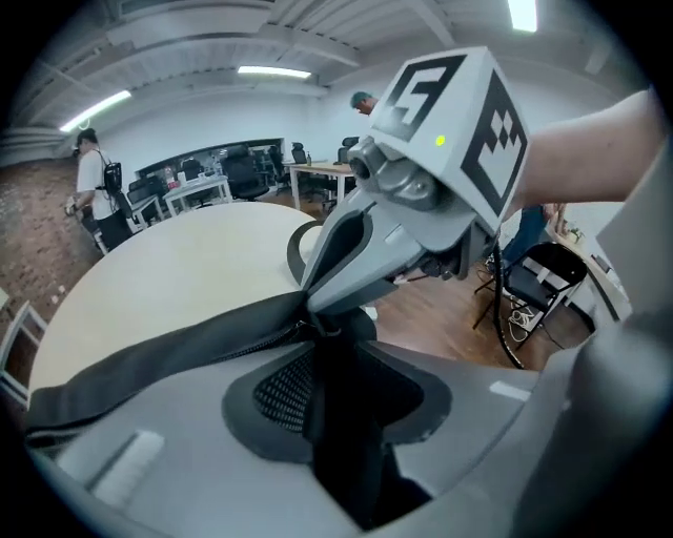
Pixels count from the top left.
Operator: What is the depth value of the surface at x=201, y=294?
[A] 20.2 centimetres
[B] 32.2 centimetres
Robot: [A] 20.2 centimetres
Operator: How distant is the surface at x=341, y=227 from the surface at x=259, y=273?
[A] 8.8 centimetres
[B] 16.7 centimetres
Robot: [B] 16.7 centimetres
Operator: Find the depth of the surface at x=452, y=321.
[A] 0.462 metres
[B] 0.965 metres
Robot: [B] 0.965 metres
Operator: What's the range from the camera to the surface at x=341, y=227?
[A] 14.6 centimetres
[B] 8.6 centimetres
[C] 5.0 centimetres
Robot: [A] 14.6 centimetres
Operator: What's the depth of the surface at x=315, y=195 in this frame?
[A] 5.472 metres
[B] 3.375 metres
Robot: [B] 3.375 metres
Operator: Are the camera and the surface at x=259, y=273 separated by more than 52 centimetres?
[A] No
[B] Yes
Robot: [A] No
